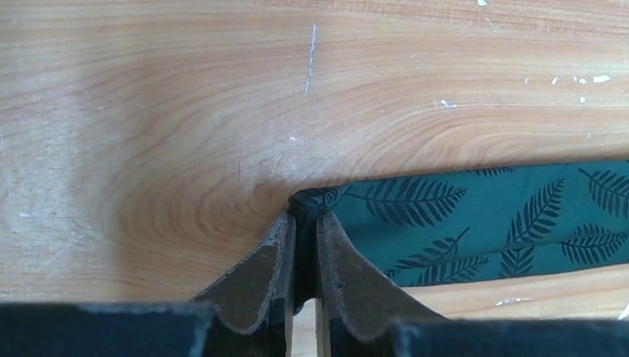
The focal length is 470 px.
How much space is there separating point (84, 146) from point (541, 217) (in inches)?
6.68

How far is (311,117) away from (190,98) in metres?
0.039

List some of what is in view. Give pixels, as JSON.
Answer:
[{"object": "tie", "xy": [547, 221]}]

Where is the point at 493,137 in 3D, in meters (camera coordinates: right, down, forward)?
(0.070, -0.016, 0.181)

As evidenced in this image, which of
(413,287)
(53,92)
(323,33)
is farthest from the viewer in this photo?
(413,287)

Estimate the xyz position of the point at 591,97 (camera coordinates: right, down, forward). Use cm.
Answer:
(11.8, -3.4, 19.7)

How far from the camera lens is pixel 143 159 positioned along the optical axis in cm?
13.5

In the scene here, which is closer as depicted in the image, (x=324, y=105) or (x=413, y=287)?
(x=324, y=105)

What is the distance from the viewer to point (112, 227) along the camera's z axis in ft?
0.442

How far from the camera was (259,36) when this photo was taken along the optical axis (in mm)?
142

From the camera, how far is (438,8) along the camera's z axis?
0.537 feet

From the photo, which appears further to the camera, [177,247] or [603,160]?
[603,160]

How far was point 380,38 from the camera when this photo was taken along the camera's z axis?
0.157m

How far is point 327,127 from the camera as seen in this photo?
15.5 centimetres

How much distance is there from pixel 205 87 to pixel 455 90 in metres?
0.091

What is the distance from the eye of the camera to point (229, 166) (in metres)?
0.145

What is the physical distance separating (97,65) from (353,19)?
0.080m

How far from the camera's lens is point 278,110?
0.485ft
